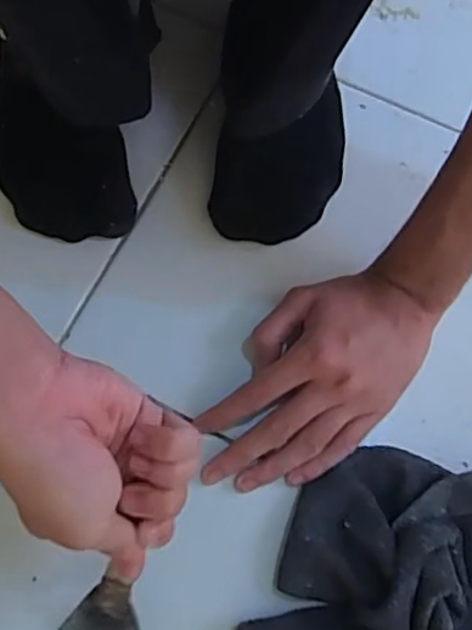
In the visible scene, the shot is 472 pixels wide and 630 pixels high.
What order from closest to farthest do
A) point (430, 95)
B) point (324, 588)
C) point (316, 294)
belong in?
1. point (324, 588)
2. point (316, 294)
3. point (430, 95)

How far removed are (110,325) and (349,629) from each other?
0.236 meters

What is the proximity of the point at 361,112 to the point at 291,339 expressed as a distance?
0.700 ft

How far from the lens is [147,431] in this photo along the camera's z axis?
326 millimetres

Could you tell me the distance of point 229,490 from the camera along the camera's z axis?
0.442m

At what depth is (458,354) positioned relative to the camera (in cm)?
49.1

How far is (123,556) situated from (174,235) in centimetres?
23.1

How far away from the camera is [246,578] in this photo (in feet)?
1.405

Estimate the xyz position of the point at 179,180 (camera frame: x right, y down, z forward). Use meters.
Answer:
(-0.043, -0.101, 0.507)

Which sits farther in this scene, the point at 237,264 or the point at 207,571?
the point at 237,264

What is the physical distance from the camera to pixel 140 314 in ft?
1.573

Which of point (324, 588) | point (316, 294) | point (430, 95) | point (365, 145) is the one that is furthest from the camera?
point (430, 95)

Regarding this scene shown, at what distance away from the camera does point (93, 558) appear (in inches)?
16.48

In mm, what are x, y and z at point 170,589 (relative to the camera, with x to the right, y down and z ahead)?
(-40, 164, 424)

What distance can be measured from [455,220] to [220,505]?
224 mm

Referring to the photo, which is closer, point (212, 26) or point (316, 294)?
point (316, 294)

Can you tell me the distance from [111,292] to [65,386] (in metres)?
0.185

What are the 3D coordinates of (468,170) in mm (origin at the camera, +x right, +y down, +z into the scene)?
(128, -80, 384)

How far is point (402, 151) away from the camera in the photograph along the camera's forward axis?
53.2 centimetres

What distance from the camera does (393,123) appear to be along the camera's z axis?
0.544 meters

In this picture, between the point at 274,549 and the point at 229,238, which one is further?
the point at 229,238

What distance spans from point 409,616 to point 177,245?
27.5cm

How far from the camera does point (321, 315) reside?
0.442 metres
